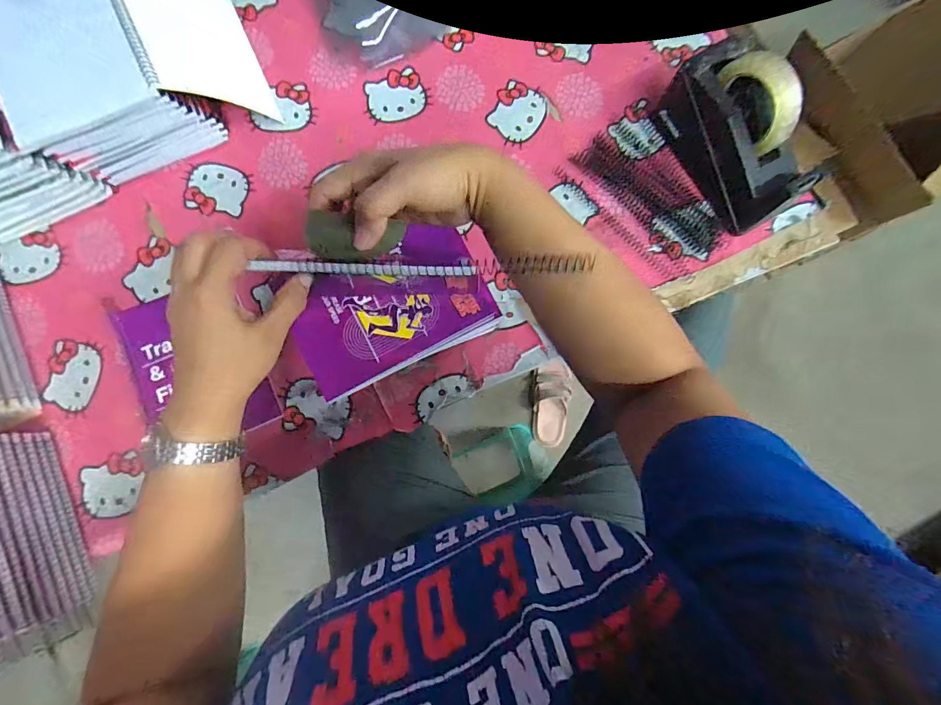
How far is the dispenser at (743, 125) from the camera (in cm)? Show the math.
Edges: (695, 55), (793, 202)
Actual span: about 20.6 cm
Apparent span = sqrt((793 - 695)^2 + (202 - 55)^2) = 177 px
Focal length: about 410 px
Distance = focal length * actual span / apparent span = 410 * 20.6 / 177 = 47.7 cm
